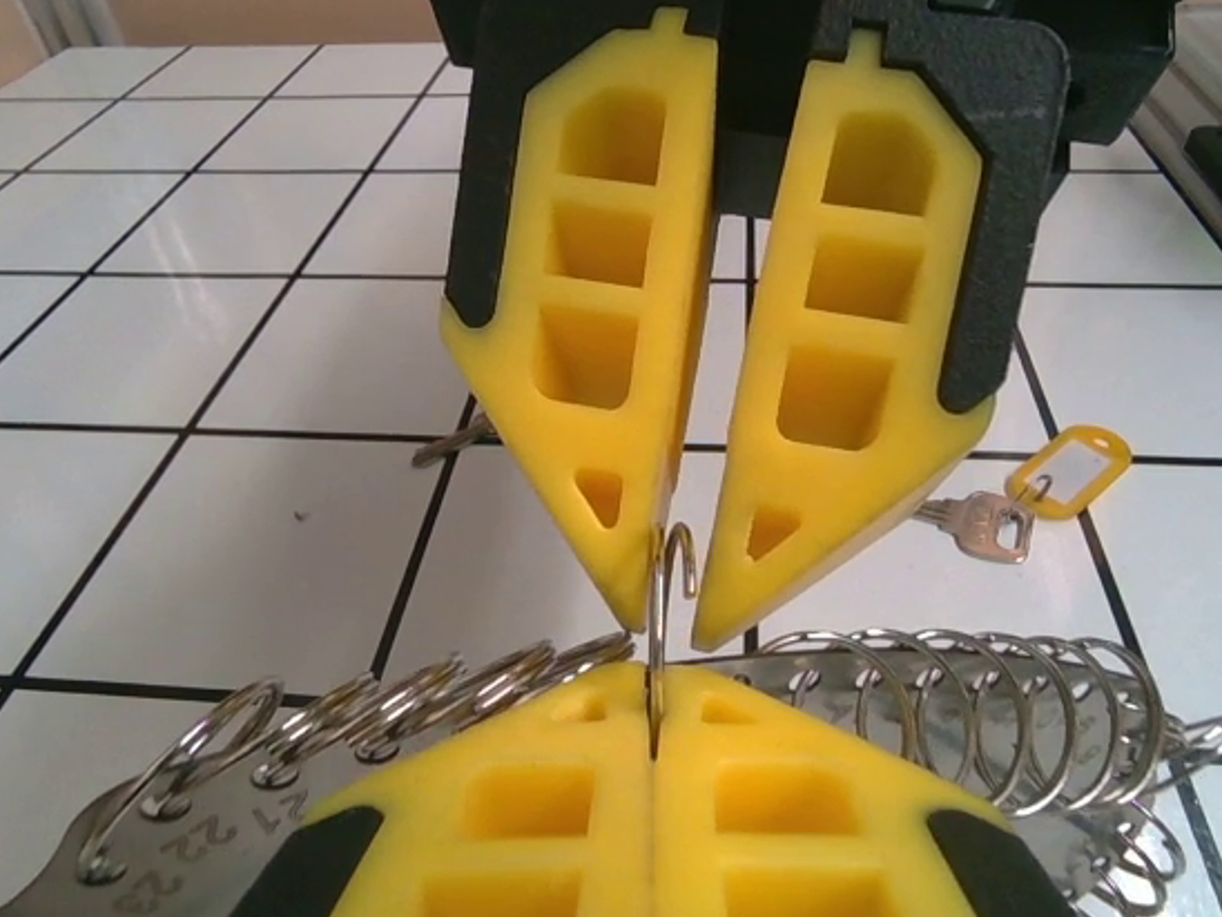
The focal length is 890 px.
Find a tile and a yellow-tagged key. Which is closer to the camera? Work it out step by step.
Tile: pixel (134, 351), depth ≈ 35.3 cm
Yellow-tagged key: pixel (1084, 458), depth ≈ 28.1 cm
Comparison: 28.1 < 35.3
Answer: yellow-tagged key
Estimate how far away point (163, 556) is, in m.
0.271
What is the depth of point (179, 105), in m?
0.549
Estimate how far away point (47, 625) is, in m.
0.253
